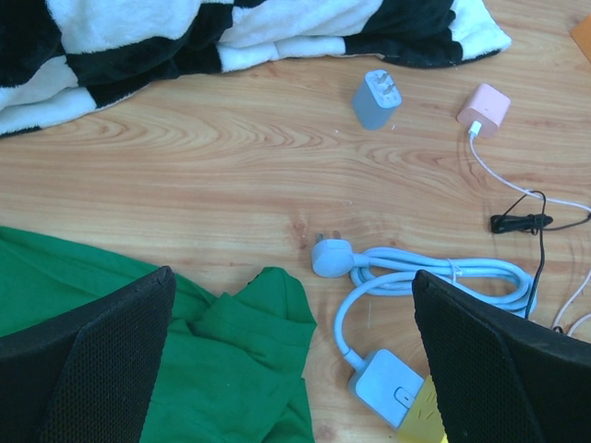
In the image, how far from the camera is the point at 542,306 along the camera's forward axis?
15.45 inches

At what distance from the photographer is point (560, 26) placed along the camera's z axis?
53.1 centimetres

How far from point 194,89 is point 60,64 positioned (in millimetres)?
123

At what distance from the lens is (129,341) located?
109 millimetres

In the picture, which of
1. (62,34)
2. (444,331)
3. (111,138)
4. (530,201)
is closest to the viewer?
(444,331)

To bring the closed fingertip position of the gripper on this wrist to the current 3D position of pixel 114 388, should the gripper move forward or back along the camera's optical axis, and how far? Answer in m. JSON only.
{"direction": "back", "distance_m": 0.049}

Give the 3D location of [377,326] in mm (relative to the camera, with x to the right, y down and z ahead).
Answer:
(73, 93, 354)

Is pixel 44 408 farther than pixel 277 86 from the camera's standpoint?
No

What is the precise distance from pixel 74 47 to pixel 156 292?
242 millimetres

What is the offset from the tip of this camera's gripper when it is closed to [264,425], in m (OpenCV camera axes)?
(-0.020, 0.123, 0.128)

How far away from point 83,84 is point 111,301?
296mm

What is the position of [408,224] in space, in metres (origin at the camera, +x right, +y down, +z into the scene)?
(0.111, 0.003, 0.392)

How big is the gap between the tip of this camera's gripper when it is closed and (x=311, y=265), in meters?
0.212

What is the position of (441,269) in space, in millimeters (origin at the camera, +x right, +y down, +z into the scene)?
(131, 43, 356)

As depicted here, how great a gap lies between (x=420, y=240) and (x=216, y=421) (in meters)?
0.244

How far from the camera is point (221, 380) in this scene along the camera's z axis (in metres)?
0.278

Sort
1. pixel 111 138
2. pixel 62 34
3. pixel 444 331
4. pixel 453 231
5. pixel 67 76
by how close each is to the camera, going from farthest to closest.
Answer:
pixel 453 231 > pixel 111 138 > pixel 67 76 > pixel 62 34 > pixel 444 331

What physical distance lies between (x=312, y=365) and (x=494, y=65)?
41.4 centimetres

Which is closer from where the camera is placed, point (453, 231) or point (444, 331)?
point (444, 331)

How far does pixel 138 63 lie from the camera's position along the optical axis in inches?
12.77

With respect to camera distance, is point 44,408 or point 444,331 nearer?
point 44,408

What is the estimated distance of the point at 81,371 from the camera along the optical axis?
0.280 ft

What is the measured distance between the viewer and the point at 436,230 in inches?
15.60

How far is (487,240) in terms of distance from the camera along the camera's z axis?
40.4cm

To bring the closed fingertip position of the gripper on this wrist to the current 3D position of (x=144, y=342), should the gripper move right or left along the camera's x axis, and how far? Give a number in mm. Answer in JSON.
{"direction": "left", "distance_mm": 44}

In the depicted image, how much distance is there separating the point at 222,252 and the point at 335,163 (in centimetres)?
14.3

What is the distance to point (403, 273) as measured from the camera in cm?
33.5
